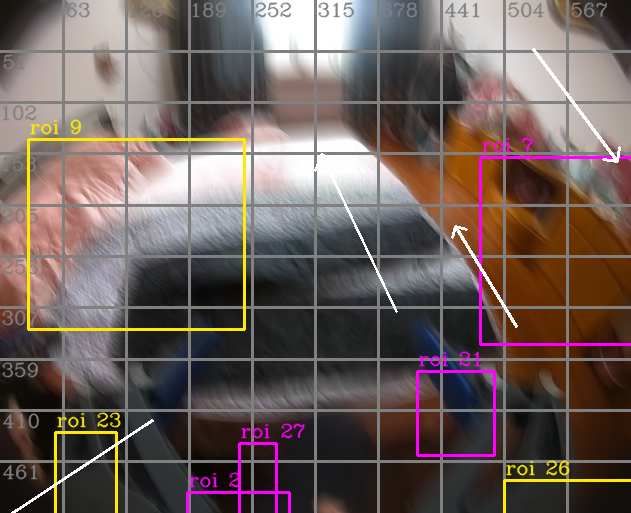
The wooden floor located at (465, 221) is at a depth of 172cm.
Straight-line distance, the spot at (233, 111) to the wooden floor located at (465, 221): 312cm.
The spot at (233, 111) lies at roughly 278cm from the camera.
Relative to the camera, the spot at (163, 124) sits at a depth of 202cm.
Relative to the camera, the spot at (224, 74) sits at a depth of 239cm.
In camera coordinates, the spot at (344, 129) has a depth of 324cm.
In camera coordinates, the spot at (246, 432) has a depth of 40cm.
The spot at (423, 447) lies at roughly 65cm from the camera.
